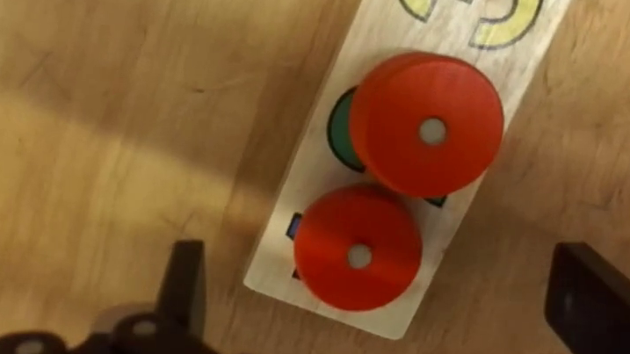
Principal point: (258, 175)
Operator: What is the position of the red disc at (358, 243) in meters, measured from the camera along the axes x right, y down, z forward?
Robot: (0.028, 0.019, 0.180)
